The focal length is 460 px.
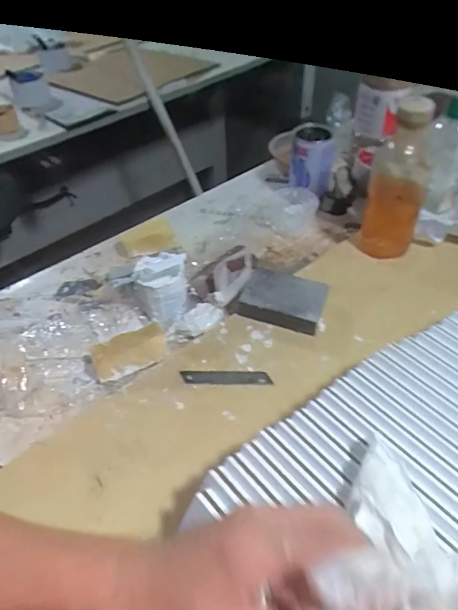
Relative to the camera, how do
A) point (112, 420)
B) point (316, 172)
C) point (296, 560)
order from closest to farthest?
1. point (296, 560)
2. point (112, 420)
3. point (316, 172)

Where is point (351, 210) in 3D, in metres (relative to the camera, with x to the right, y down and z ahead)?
(0.202, -0.155, 0.760)

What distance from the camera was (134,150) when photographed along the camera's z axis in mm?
1548

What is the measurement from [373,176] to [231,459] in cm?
40.0

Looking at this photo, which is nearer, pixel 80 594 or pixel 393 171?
pixel 80 594

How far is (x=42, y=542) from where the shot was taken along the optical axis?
0.862 ft

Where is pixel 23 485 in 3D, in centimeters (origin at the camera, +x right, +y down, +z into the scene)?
(-18.9, 16.6, 42.6)

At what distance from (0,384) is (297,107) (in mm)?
1319

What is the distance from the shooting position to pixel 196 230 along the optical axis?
741mm

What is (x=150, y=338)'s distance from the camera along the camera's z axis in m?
0.51

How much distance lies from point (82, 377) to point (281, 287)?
10.25 inches

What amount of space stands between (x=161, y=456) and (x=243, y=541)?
0.714ft

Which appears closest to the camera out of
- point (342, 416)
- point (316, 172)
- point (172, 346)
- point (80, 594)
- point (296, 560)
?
point (296, 560)

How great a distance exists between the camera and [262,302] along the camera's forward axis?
553 millimetres

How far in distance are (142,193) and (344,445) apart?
4.842 feet

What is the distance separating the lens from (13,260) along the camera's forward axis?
1.52 m

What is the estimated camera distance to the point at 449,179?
67.7 centimetres

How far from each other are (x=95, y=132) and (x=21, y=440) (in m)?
0.78

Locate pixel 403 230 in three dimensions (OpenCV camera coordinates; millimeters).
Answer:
(230, -98, 610)

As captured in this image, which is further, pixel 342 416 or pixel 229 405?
pixel 229 405

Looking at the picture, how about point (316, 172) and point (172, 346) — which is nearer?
point (172, 346)

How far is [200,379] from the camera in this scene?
0.51 metres

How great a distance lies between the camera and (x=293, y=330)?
551mm
